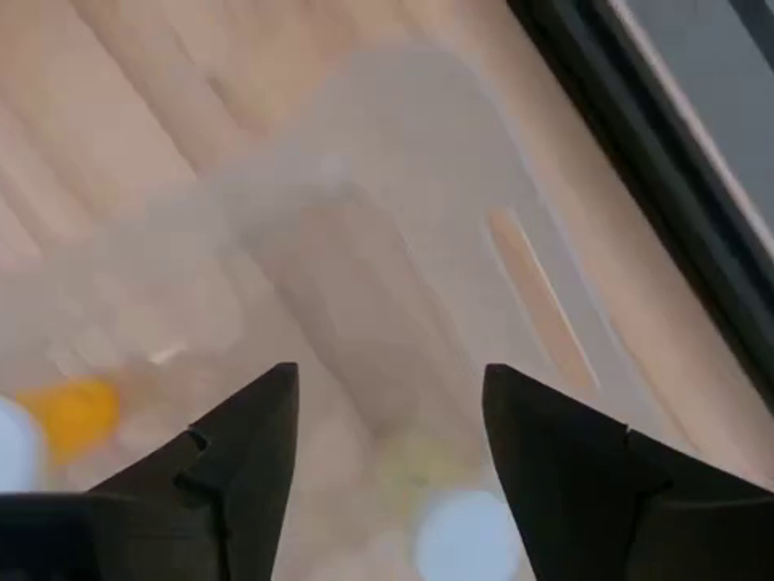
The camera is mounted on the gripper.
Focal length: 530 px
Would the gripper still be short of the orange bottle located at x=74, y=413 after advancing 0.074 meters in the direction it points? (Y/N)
N
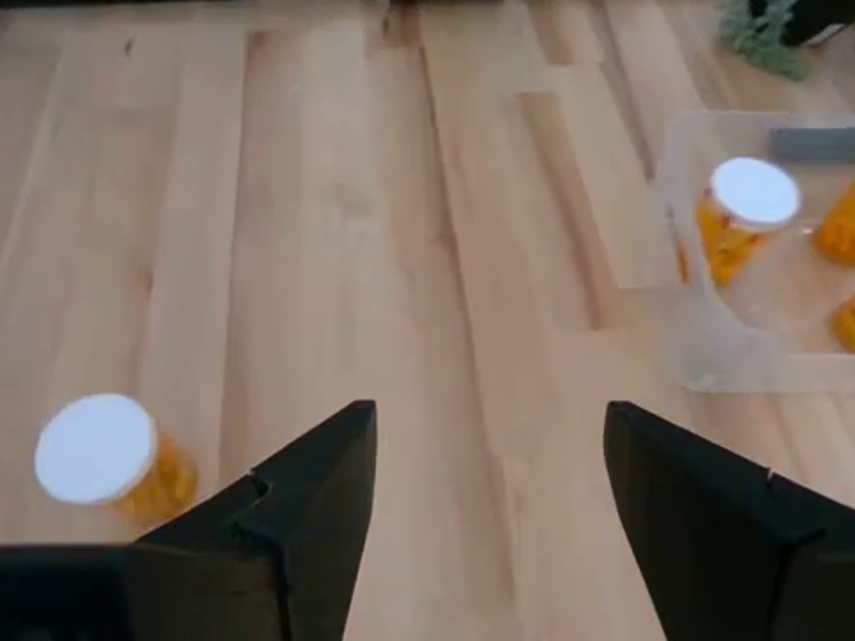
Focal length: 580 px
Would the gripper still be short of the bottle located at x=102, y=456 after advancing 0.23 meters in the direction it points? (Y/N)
N
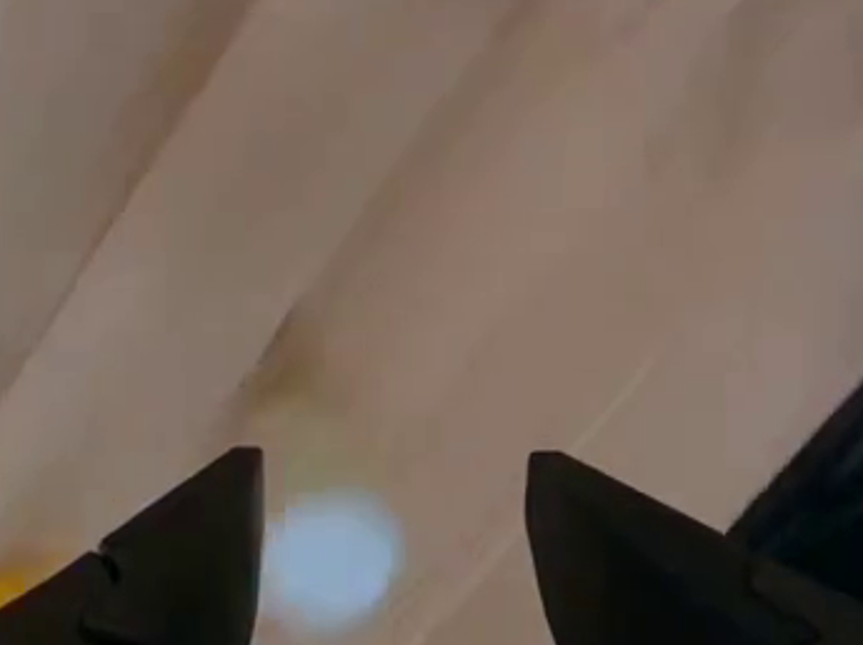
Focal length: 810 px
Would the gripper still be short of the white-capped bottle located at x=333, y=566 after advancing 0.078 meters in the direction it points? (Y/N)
Y
